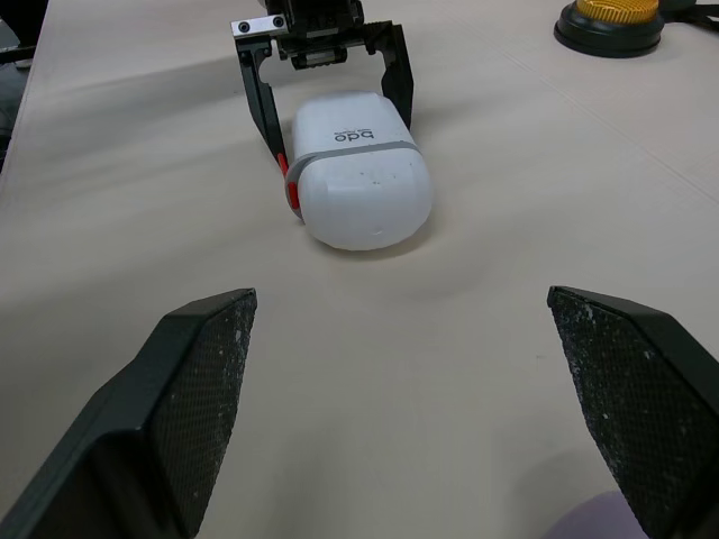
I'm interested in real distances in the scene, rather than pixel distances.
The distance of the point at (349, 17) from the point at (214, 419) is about 0.235 m.
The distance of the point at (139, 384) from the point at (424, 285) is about 0.146 m.
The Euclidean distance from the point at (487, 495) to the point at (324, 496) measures 0.048 m.
